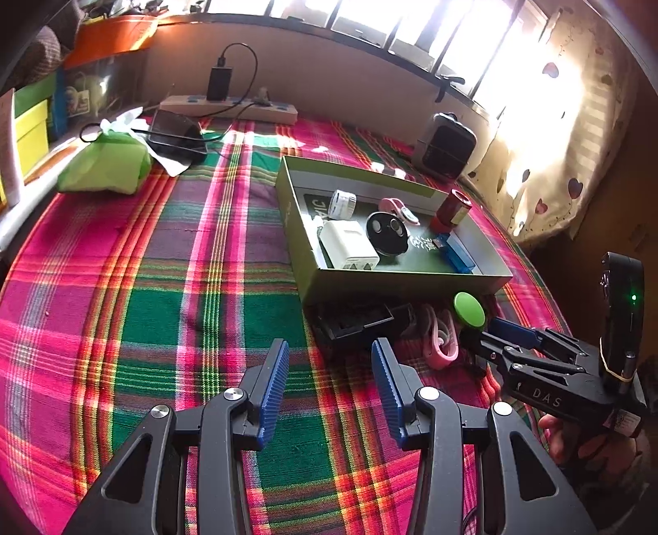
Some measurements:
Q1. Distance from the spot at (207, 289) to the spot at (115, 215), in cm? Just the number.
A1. 11.9

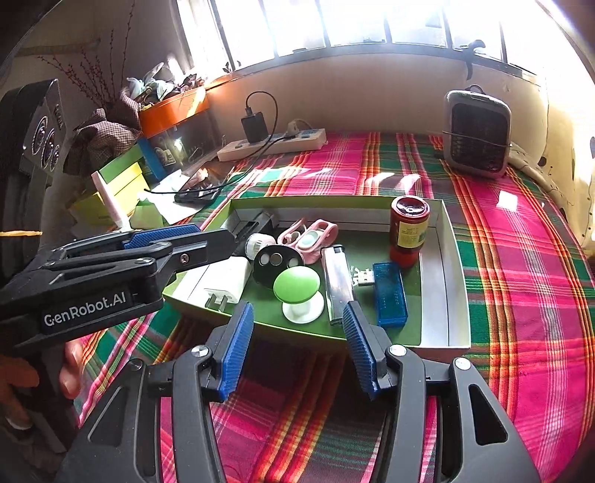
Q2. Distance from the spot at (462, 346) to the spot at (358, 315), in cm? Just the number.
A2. 7.1

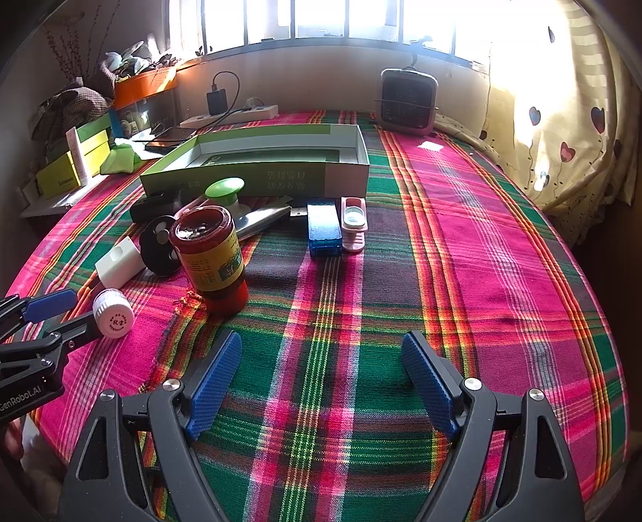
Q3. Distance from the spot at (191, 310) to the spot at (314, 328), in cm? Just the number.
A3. 7.6

